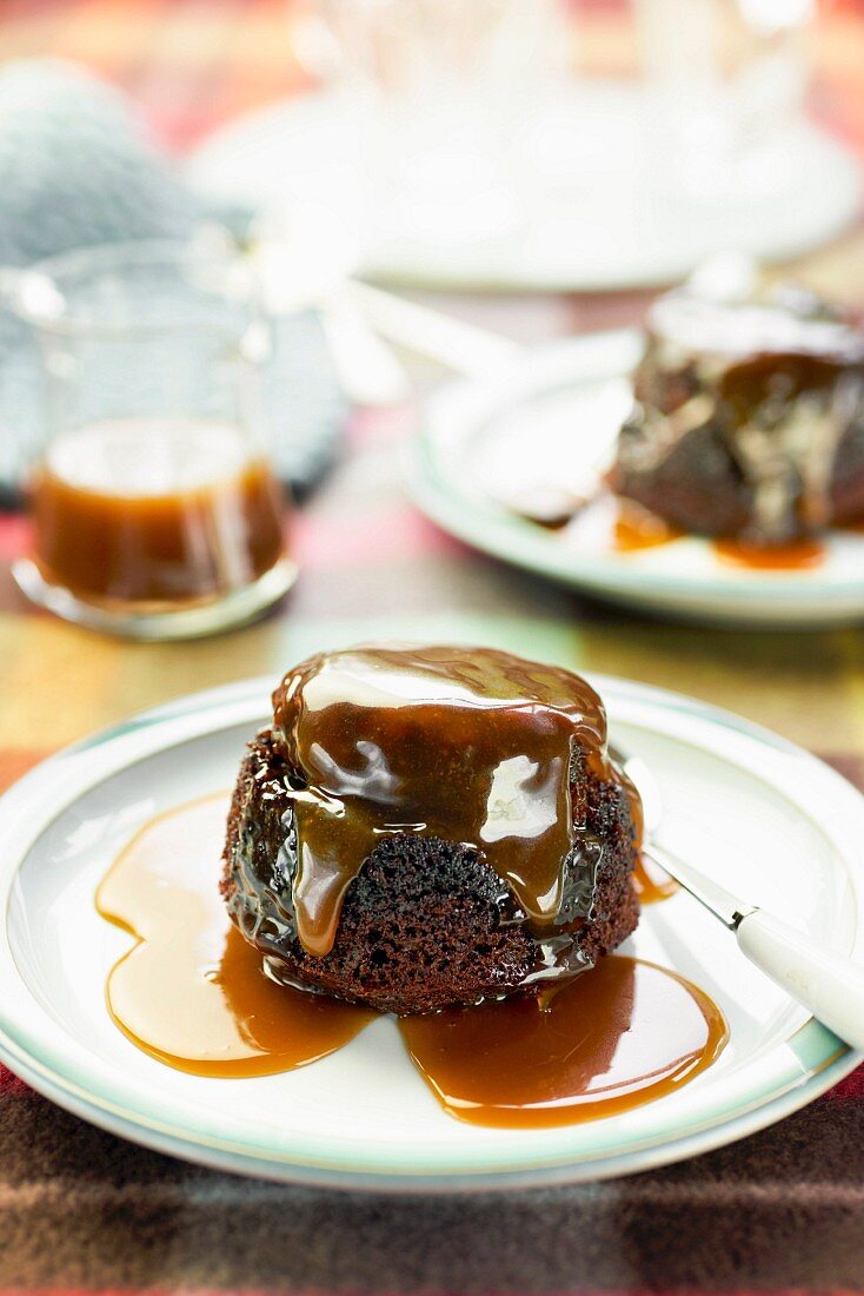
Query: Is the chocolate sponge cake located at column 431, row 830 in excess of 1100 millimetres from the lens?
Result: no
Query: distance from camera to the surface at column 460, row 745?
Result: Around 47.3 centimetres.
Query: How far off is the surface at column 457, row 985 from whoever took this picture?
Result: That's 48.1 centimetres.
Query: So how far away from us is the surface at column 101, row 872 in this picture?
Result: Close to 51.4 centimetres.
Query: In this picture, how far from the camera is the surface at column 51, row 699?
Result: Somewhere near 63.1 centimetres.
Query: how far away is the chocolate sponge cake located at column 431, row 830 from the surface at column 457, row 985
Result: About 3.2 centimetres, straight-line.
